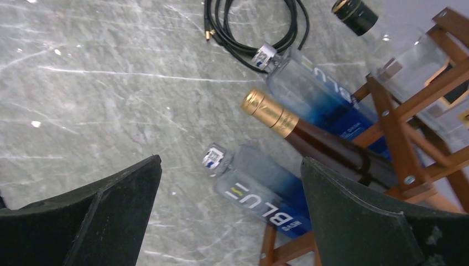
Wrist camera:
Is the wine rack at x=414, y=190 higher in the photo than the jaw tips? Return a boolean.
False
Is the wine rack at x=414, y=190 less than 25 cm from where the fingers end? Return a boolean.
True
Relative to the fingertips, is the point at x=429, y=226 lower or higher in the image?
Lower
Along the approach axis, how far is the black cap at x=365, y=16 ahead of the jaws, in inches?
~7.7 in
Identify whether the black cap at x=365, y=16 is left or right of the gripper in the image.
Right
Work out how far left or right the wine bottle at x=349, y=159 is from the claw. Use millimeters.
Right: 131 mm
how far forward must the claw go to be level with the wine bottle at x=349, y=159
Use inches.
~2.8 in
